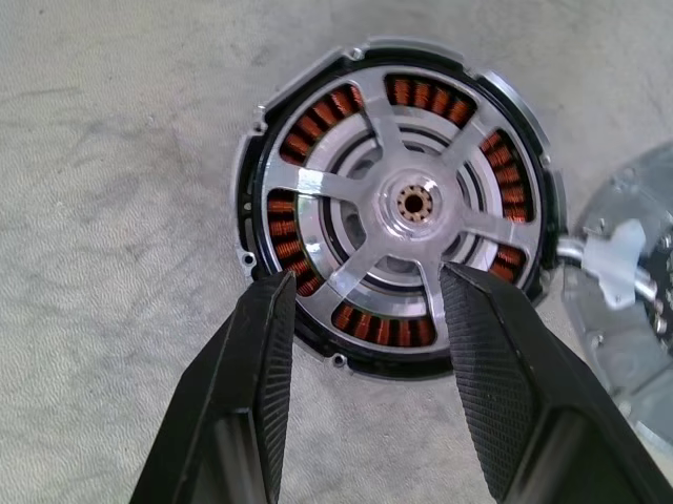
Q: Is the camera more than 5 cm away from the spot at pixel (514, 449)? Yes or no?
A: Yes.
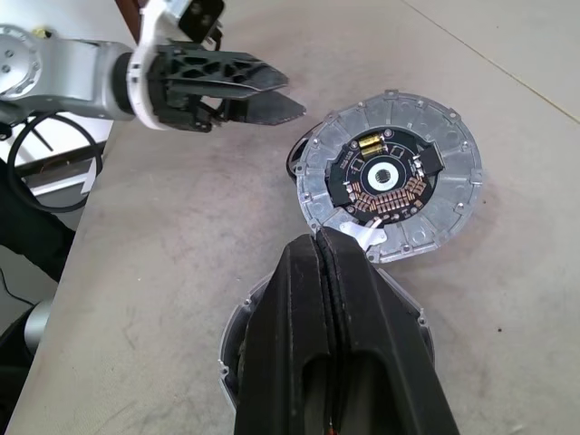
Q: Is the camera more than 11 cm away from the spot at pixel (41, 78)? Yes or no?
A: Yes.
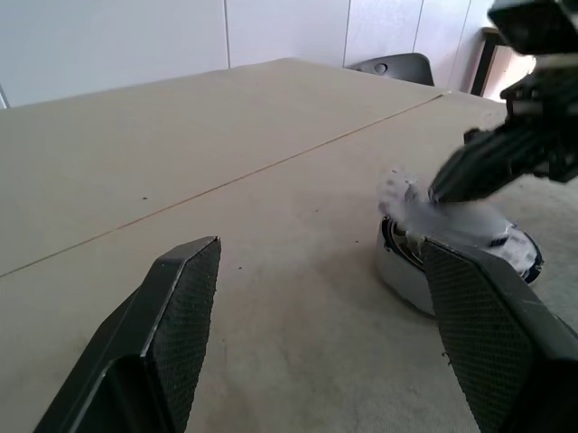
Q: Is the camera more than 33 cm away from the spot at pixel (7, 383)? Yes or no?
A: No.
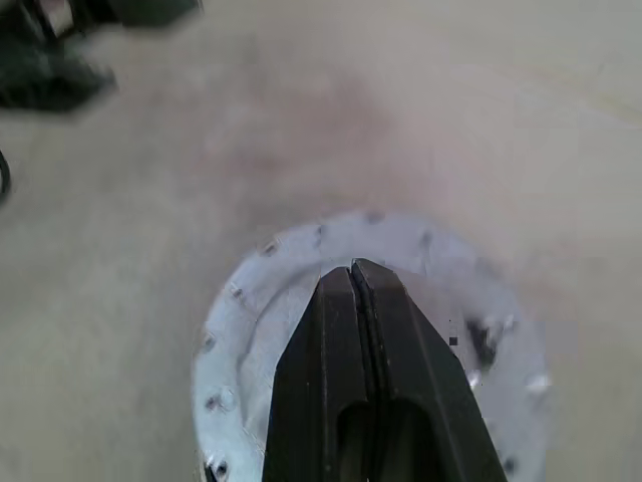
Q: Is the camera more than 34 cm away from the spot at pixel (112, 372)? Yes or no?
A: No.
